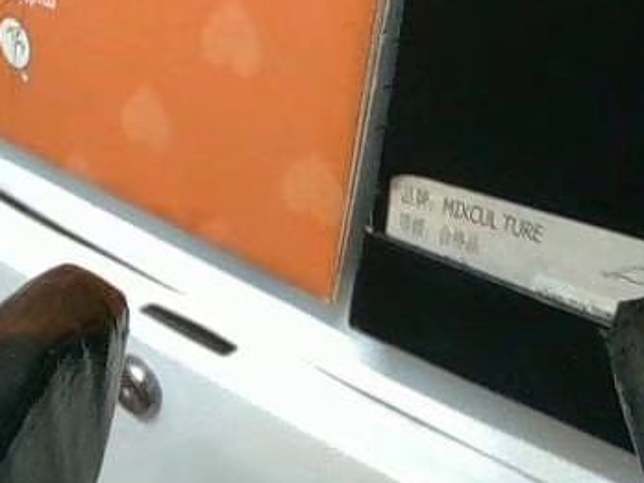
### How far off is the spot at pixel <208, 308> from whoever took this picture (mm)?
approximately 224mm

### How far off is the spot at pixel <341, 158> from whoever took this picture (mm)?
approximately 173mm

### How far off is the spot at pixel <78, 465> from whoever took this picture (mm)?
approximately 77mm

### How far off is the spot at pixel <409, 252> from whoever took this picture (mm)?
approximately 165mm

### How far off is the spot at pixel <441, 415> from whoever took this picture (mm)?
approximately 187mm

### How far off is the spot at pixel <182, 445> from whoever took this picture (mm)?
approximately 223mm

